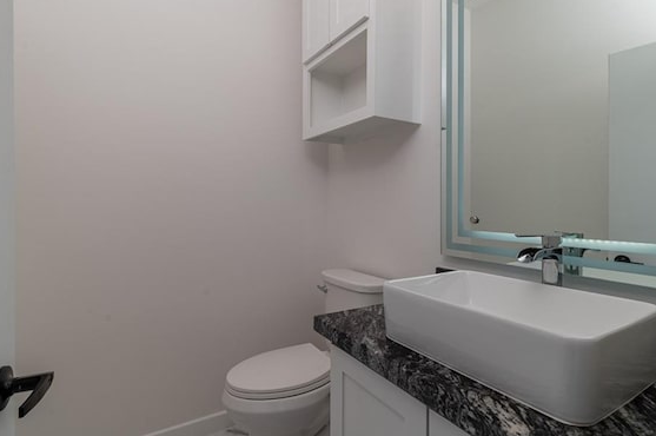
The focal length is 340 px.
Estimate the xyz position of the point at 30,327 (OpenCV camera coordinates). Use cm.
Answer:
(-113, 41, 129)

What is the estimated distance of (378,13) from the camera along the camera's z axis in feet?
3.87

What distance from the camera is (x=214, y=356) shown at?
1646mm

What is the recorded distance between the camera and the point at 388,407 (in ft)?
2.32

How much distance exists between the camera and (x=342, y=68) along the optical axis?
1.60 meters

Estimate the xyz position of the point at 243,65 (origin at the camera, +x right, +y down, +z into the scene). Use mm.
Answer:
(-425, -767, 1658)

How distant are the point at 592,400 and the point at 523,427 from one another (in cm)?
11

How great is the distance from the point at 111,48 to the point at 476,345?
1685mm

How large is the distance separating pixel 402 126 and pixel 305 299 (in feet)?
3.49

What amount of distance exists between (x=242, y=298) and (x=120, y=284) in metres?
0.53

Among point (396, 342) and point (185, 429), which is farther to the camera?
point (185, 429)

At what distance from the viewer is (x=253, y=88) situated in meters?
1.69

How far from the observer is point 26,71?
125 centimetres

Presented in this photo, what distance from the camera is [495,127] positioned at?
1085mm

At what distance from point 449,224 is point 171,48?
1414mm

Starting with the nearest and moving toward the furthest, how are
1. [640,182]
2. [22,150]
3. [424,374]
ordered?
[424,374], [640,182], [22,150]

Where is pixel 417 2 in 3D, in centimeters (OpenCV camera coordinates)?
(35, -83, 127)

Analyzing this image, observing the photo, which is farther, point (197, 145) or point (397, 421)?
point (197, 145)

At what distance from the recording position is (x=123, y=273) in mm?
1445

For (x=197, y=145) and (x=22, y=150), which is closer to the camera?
(x=22, y=150)

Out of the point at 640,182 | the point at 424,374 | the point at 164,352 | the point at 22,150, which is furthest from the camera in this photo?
the point at 164,352

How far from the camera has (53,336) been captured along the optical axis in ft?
4.36

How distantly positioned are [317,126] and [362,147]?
0.24 m
